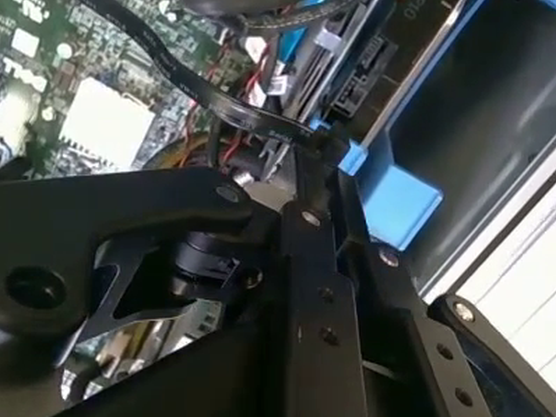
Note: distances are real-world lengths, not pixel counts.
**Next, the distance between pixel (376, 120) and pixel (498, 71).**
0.086 m.

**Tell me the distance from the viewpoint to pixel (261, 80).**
0.255 m.

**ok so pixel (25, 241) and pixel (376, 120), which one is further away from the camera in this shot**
Pixel (376, 120).

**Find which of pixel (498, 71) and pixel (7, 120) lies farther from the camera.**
Pixel (7, 120).

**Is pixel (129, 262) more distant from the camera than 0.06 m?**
Yes.

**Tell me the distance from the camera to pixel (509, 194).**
0.175 m.

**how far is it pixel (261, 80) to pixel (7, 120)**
0.179 m.

